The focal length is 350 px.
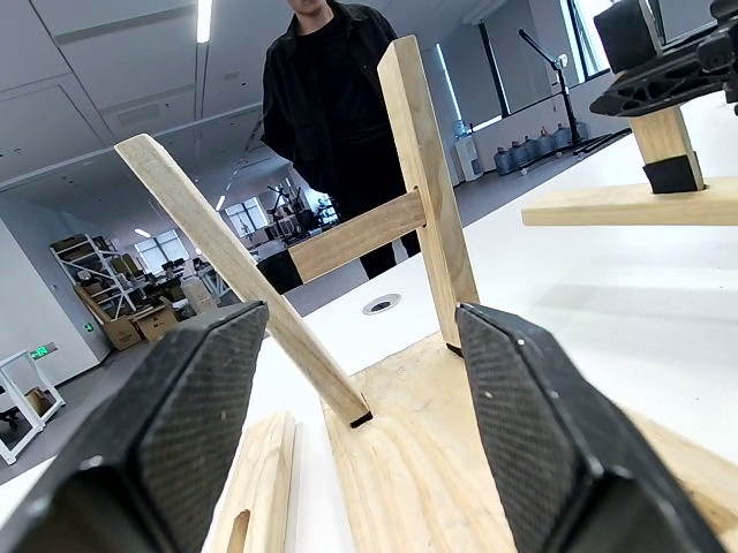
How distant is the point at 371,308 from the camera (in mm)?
482

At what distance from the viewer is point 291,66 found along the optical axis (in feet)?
3.97

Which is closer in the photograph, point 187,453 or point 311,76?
point 187,453

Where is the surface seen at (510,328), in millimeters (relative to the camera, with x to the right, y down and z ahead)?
(29, 7, 71)

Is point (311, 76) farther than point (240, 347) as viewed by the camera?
Yes

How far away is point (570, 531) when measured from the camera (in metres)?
0.05

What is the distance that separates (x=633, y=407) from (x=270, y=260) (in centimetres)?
22.2

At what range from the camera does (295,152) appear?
1320mm

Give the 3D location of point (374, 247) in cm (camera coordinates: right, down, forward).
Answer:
(0.4, -3.2, 23.3)

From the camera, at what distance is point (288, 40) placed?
1.21m

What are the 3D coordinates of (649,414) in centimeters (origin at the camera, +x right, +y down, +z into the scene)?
(14.5, 6.2, 18.0)

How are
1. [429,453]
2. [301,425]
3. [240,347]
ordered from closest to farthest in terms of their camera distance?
[240,347] < [429,453] < [301,425]

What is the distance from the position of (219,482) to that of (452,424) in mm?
140

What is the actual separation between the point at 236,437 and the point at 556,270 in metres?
0.37

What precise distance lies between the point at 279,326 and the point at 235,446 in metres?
0.13

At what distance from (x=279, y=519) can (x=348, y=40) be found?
1.42 meters

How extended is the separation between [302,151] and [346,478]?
1284 mm

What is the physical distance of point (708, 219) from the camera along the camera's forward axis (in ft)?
0.69

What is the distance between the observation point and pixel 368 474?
0.18 meters

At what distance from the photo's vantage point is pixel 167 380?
0.06 m

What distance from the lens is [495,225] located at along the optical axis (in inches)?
24.57

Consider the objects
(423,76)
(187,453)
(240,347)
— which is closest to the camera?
(187,453)

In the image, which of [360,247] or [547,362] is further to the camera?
[360,247]
